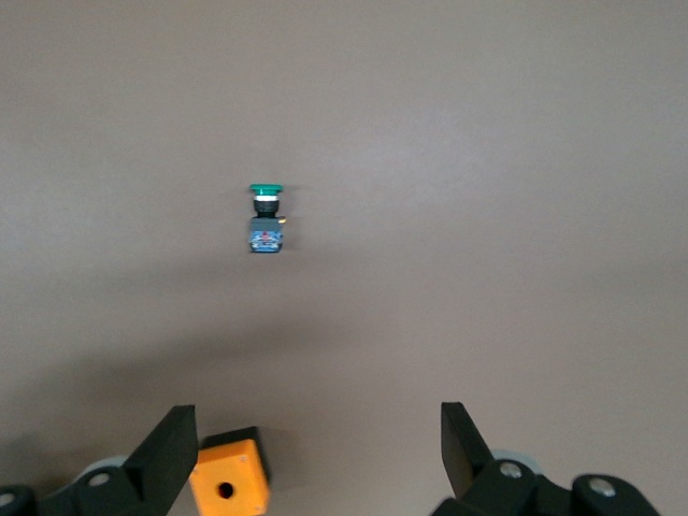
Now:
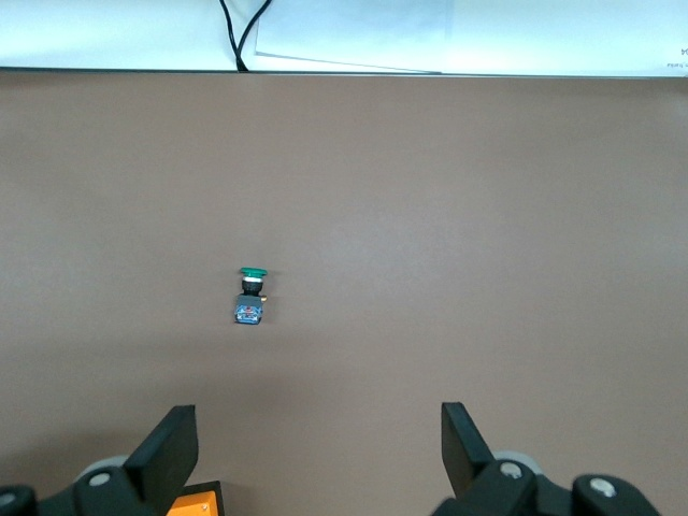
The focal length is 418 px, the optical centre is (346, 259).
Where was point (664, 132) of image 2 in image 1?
out of view
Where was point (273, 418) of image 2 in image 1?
[308, 357]
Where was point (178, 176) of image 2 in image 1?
[158, 74]
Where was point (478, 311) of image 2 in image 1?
[548, 215]
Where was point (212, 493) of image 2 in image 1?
[250, 442]
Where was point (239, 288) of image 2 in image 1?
[251, 210]
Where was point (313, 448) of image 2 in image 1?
[357, 387]
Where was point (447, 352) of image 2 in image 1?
[510, 268]
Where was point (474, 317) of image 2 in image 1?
[543, 224]
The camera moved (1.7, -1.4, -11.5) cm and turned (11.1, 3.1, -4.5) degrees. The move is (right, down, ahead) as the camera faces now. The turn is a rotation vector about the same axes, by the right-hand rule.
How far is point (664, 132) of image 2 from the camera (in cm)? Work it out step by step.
Same point in image 1: out of view, so can't triangulate
Depth ≈ 66.5 cm
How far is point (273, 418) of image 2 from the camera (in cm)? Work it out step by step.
Same point in image 1: (308, 357)
Lens distortion: small
With the camera's turn undone = (308, 357) rotated by (-11.1, -3.1, 4.5) degrees = (270, 444)
Shift in y = 444 - 418 = 26 px
Pixels from centre = 444 - 259 = 185 px
Depth = (focal length · move down - pixels from centre · move ahead) / shift = (418 · (-1.4) - 185 · (-11.5)) / 26 = (-585.2 - (-2127.5)) / 26 = 1542.3 / 26 = 59.3 cm
